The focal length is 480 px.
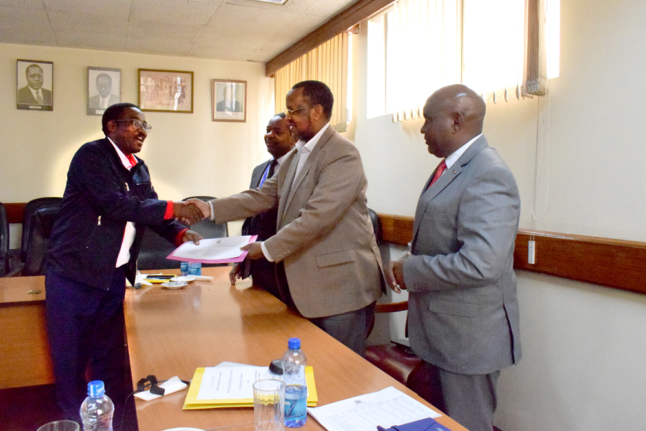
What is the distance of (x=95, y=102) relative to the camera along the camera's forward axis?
524cm

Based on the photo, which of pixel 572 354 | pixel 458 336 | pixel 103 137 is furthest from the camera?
pixel 103 137

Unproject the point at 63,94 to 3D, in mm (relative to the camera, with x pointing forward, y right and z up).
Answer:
(5168, -2789, 1303)

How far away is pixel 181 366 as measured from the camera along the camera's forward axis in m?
1.53

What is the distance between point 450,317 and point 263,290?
126cm

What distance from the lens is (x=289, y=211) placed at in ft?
7.18

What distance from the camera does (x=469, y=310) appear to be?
1.63 meters

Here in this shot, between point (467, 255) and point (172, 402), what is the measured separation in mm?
975

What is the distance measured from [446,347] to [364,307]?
55 cm

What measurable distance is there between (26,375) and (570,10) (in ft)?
10.2

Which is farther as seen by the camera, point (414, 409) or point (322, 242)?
point (322, 242)

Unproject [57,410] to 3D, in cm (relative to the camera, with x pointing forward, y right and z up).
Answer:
(267, -147, -108)

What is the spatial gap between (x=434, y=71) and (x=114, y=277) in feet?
7.07

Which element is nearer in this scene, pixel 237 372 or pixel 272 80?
pixel 237 372

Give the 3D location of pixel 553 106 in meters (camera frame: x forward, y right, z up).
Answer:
(2.15, 1.03, 0.49)

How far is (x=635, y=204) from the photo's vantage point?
71.2 inches

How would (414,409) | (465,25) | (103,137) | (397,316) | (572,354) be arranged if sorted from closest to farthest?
(414,409) < (572,354) < (465,25) < (397,316) < (103,137)

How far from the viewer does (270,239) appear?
2039 millimetres

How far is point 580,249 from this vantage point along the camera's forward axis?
1.96 metres

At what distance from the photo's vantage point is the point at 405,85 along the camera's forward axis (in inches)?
127

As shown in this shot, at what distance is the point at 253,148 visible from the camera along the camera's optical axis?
5887mm

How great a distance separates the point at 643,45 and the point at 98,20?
418cm
